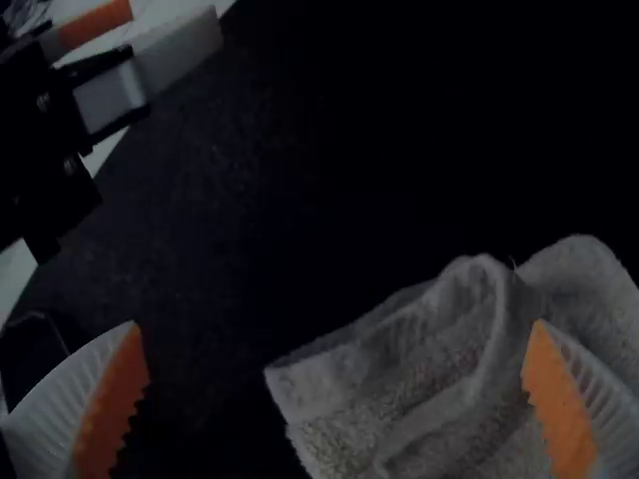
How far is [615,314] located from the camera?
0.16m

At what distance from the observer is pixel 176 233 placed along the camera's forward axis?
1.042 ft

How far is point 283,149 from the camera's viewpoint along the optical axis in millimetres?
289

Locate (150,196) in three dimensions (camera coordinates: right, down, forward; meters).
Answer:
(-0.116, -0.035, 0.347)

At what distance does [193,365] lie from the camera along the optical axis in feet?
0.90

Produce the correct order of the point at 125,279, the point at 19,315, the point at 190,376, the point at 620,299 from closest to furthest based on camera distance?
1. the point at 620,299
2. the point at 190,376
3. the point at 125,279
4. the point at 19,315

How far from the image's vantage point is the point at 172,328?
11.54 inches

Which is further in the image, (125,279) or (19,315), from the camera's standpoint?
(19,315)

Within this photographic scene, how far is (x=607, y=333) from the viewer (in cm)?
16.0

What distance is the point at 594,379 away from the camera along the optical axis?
0.10 meters

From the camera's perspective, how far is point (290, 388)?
0.617 feet

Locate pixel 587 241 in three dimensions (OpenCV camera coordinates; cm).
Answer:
(9.3, -0.3, 17.8)

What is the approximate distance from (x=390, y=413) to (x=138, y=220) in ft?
0.78

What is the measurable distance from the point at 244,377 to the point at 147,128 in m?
0.22

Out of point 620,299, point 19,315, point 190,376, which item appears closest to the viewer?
point 620,299

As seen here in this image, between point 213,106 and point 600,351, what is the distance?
0.902 ft

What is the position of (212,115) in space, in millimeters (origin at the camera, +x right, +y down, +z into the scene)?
(-73, -86, 337)

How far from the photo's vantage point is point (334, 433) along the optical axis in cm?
17.5

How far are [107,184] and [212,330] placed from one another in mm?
179

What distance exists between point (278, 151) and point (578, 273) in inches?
6.90

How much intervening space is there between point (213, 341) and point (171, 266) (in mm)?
62

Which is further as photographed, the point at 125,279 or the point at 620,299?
the point at 125,279

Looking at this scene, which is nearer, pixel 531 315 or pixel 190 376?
pixel 531 315
